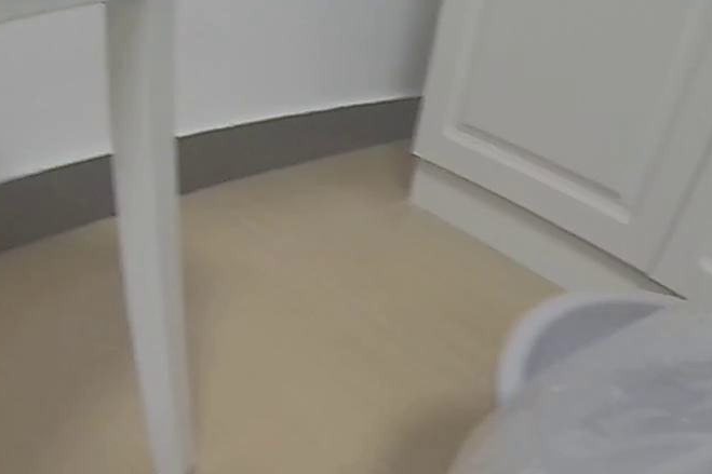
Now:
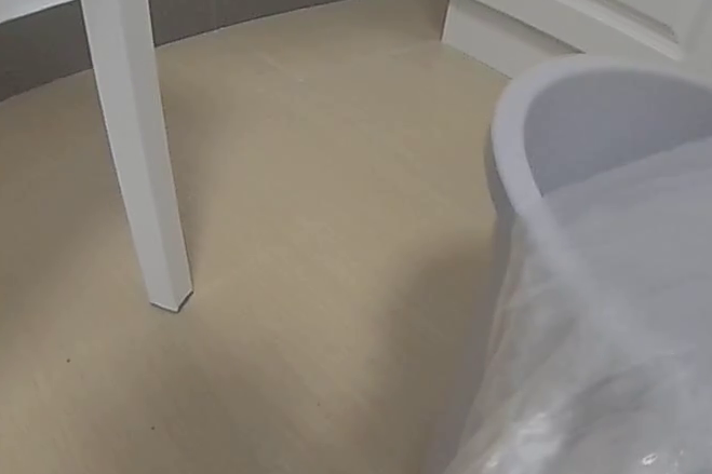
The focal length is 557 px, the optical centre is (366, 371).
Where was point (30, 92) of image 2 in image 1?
[29, 246]
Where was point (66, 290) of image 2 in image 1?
[75, 459]
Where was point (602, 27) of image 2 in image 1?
[556, 194]
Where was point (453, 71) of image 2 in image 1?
[419, 231]
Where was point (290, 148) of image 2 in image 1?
[277, 316]
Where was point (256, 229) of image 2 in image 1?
[252, 400]
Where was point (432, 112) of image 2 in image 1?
[404, 277]
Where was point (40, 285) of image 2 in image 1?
[49, 452]
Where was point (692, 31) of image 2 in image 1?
[637, 197]
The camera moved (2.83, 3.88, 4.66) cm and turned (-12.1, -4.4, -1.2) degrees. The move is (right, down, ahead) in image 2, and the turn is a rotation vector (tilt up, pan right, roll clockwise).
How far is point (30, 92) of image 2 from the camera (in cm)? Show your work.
Same point in image 1: (29, 246)
Lens distortion: too large to triangulate
Depth by eye ≈ 58.3 cm
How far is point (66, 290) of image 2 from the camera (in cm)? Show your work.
Same point in image 1: (75, 459)
Lens distortion: too large to triangulate
Depth by eye ≈ 41.2 cm
